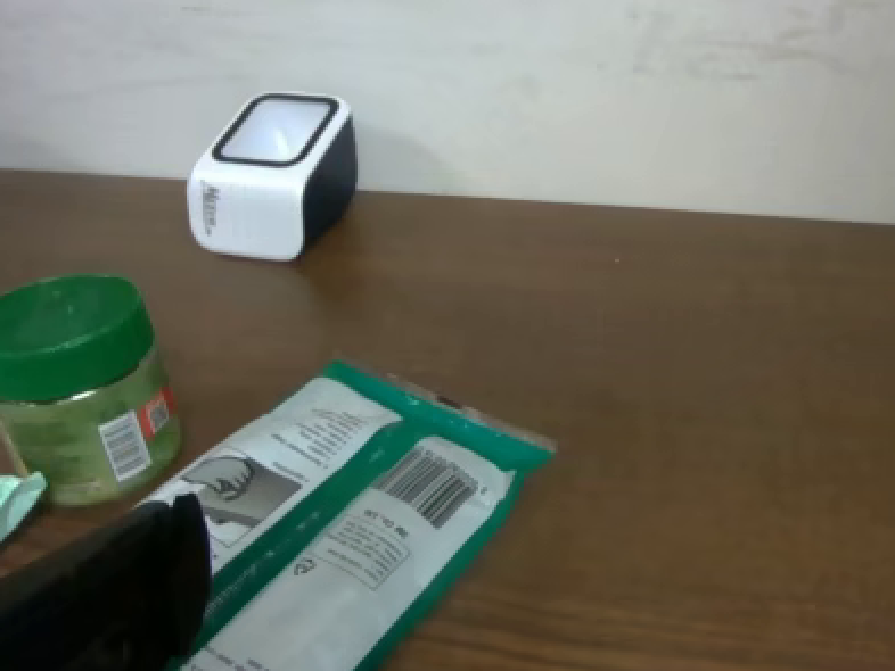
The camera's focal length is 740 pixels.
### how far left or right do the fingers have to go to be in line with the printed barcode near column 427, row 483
left: 5.6 cm

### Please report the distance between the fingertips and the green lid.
27.9 cm

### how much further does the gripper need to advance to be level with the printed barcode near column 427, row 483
18.4 cm

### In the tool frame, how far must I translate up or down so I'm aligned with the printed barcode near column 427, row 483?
down: 14.4 cm

